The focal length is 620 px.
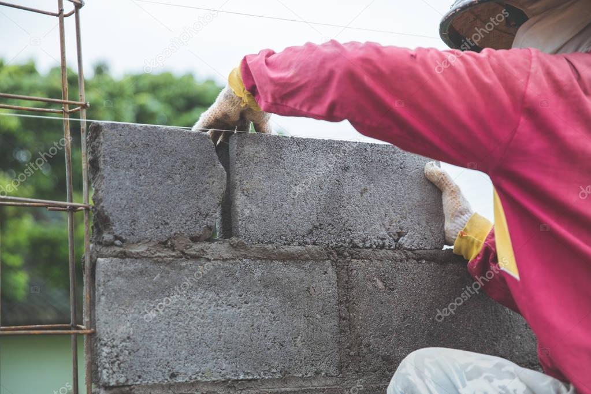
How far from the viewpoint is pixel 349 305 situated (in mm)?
2480

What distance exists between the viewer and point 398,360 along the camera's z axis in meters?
2.52

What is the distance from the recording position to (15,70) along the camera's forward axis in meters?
18.3

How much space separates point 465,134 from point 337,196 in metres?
0.85

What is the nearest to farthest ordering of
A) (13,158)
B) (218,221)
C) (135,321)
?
(135,321) < (218,221) < (13,158)

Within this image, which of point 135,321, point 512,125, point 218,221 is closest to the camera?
point 512,125

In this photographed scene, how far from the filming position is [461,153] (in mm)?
1824

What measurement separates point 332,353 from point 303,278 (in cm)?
31

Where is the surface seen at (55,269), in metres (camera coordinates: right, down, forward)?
(-6.61, 1.99, 17.17)

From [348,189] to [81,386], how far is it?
1217 centimetres

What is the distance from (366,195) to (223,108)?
741 mm

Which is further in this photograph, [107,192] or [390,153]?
[390,153]

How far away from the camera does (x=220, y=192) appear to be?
235 centimetres

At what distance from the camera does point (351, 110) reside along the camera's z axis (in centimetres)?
180

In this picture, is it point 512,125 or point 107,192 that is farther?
point 107,192

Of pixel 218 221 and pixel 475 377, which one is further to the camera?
pixel 218 221

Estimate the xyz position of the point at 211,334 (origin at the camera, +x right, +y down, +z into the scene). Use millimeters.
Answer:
(-299, 487, 2215)

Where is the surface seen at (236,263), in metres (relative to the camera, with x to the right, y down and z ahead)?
(-0.22, 0.25, 2.31)

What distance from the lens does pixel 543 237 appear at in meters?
1.82

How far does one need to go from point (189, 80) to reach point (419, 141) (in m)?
20.3

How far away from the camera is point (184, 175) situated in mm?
2283

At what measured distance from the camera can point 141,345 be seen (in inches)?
83.4

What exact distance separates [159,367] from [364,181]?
3.62ft
